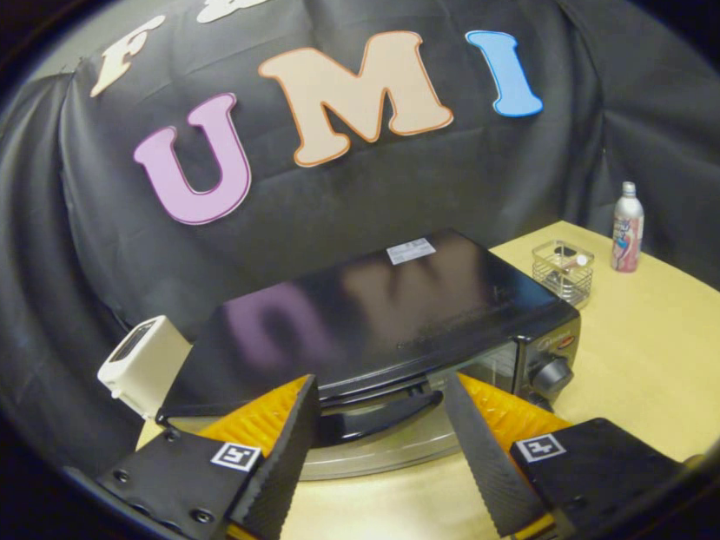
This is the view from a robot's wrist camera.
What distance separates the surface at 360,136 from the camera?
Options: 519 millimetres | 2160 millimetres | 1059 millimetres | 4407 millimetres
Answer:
519 millimetres
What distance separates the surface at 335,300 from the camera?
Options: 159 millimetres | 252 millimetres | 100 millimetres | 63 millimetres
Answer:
252 millimetres
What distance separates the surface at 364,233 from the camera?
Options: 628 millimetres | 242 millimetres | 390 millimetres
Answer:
628 millimetres
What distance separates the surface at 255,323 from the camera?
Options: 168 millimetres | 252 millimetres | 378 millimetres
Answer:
252 millimetres
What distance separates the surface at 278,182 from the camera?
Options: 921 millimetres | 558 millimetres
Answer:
558 millimetres
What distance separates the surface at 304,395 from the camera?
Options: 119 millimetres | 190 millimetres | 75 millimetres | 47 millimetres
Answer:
119 millimetres
